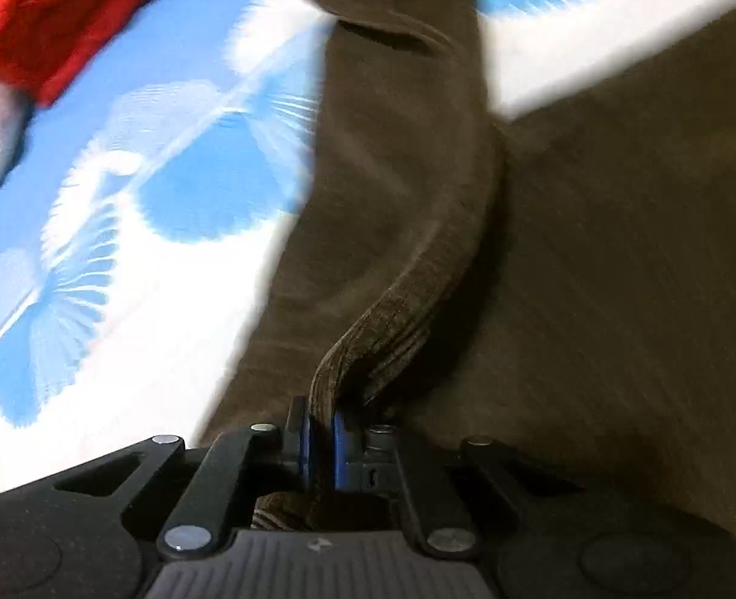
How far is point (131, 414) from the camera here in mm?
272

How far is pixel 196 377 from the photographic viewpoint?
0.264 metres

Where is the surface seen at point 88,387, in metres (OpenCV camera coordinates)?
(-0.216, 0.070, 0.297)

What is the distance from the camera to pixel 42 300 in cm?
36.8

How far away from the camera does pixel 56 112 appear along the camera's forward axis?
1.855 ft

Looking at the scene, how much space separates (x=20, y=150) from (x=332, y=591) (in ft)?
2.817

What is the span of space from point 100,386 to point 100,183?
231 mm

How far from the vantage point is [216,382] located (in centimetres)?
25.7

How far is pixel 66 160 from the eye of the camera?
0.465m

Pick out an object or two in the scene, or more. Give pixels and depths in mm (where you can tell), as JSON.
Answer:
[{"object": "brown pants", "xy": [605, 256]}, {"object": "blue-and-white sheet", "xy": [123, 348], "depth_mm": 298}]

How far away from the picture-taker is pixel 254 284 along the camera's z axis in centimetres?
27.3

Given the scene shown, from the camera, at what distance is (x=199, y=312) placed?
28.3cm

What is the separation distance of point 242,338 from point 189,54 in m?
0.377

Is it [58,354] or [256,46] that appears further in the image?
[256,46]

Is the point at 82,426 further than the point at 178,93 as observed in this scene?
No

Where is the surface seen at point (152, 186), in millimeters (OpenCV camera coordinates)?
(-189, -101, 357)

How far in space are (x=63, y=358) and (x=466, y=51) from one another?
0.398 m

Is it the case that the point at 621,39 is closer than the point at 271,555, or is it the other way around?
the point at 271,555
